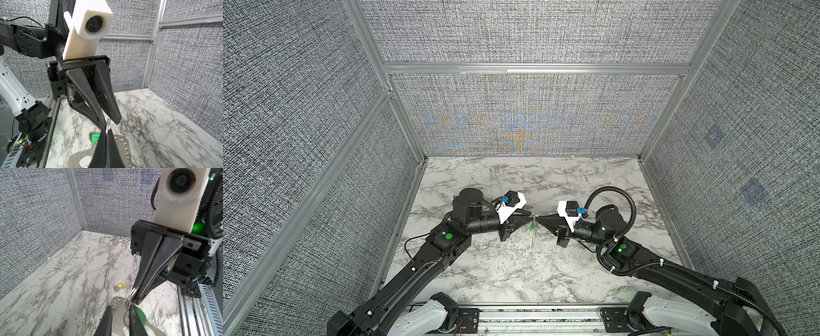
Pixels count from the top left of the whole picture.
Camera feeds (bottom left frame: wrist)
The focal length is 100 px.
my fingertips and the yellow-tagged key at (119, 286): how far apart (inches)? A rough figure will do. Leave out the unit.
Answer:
14
